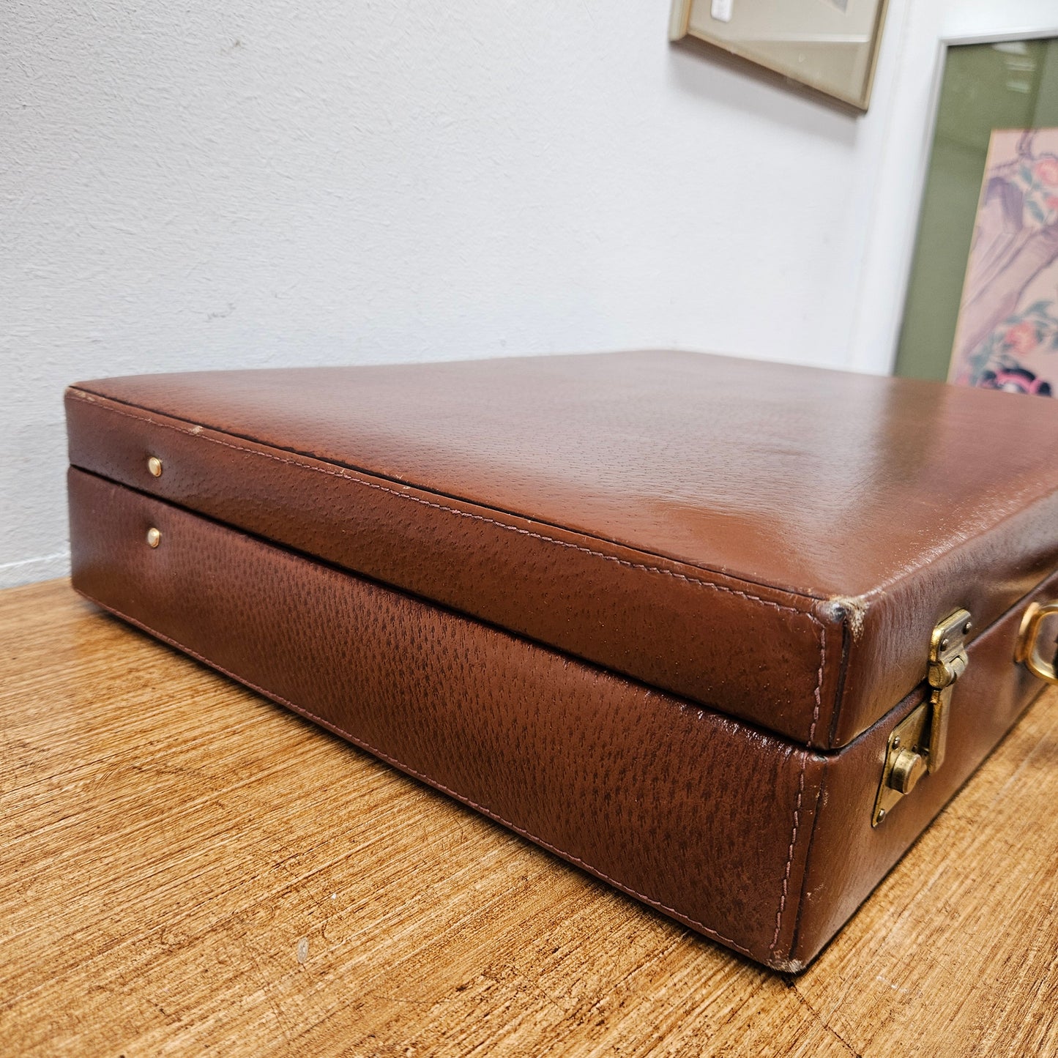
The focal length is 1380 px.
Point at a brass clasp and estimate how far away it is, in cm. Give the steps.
Position in the image: (926, 720)
Endpoints: (875, 825), (968, 611)
Span in pixels = sqrt((968 - 875)^2 + (825 - 611)^2) = 233 px
Actual span: about 5.8 cm
Distance from the camera = focal length * actual span / span in pixels = 1380 * 5.8 / 233 = 34.4 cm
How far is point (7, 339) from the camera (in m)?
0.50
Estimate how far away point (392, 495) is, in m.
0.37
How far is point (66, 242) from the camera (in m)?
0.51
